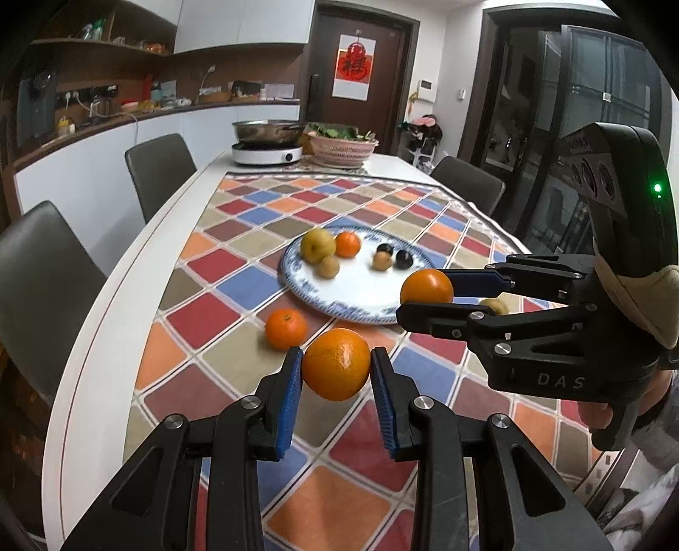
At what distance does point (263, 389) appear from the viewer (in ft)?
0.286

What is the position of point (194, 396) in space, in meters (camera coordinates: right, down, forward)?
(-0.126, 0.096, 0.192)

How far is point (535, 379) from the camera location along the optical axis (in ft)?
0.218

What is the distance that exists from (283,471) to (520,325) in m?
0.182

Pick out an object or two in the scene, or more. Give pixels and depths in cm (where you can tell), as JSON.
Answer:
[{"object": "pan", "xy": [267, 133], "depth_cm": 69.1}, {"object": "small fruit", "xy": [492, 306]}, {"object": "basket", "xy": [342, 146], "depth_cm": 73.4}, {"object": "blue-rimmed plate", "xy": [361, 303], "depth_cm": 30.5}]

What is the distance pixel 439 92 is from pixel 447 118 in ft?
1.139

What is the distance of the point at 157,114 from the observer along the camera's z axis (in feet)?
3.268

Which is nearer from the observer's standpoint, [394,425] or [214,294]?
[394,425]

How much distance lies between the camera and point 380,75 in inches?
71.47

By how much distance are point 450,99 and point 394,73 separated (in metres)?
0.620

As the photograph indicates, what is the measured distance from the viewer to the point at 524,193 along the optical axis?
1.300 meters

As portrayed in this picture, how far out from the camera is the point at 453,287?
6.19 inches

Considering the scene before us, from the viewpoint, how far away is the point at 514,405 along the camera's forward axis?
0.698 ft

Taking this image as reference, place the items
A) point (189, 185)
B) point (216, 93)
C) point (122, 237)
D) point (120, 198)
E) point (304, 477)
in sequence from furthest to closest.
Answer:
point (216, 93) → point (122, 237) → point (120, 198) → point (189, 185) → point (304, 477)

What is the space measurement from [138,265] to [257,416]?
0.378 meters

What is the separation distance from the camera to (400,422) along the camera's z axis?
0.072 meters

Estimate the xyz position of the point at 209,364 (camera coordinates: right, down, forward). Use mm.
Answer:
(-121, 73, 221)

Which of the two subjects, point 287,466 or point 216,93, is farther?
point 216,93
